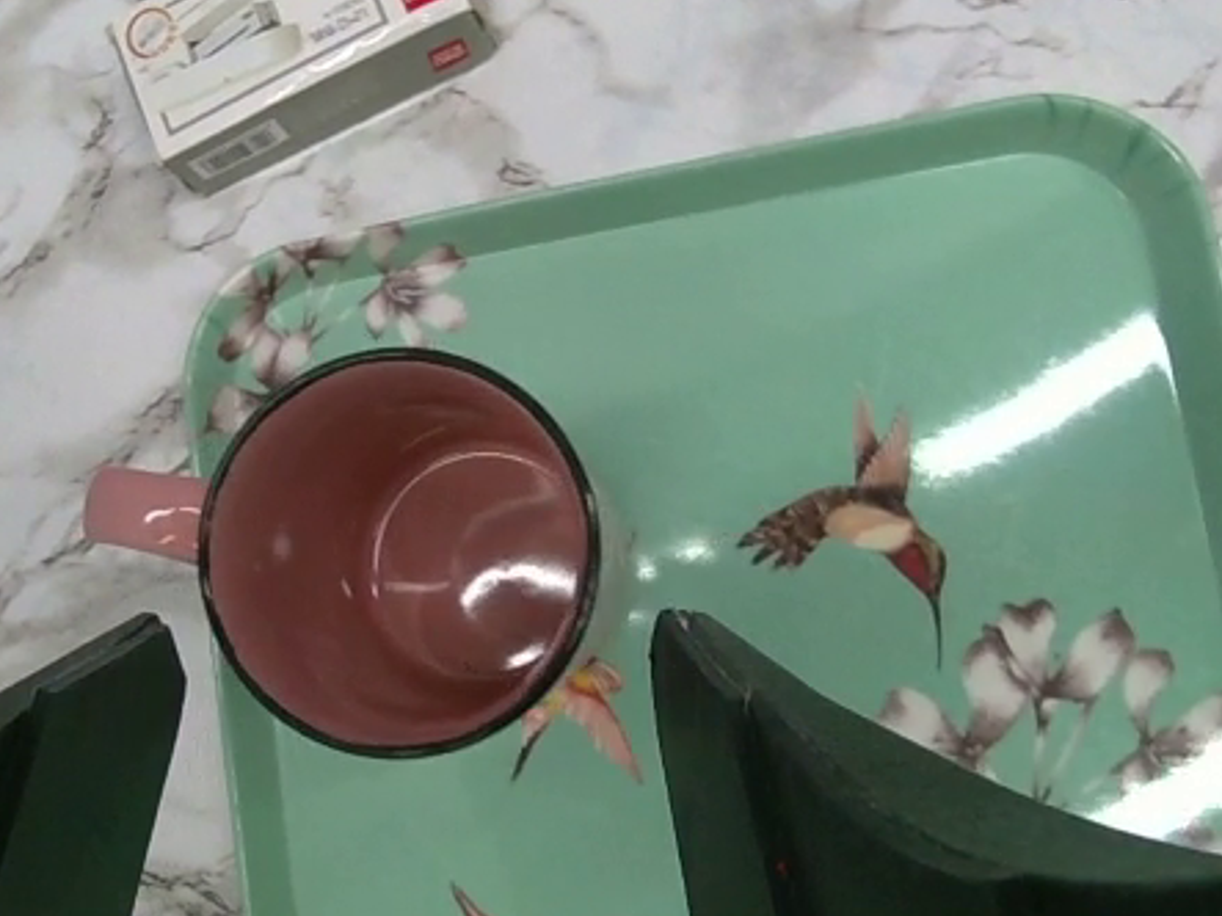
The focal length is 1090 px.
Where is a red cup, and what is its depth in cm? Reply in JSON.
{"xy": [395, 536], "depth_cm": 33.9}
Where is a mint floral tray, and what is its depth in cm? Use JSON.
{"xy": [886, 379], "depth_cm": 32.4}
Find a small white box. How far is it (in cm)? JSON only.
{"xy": [299, 40], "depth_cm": 33.5}
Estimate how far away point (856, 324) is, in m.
0.327
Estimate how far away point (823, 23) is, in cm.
34.0
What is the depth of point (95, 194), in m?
0.384
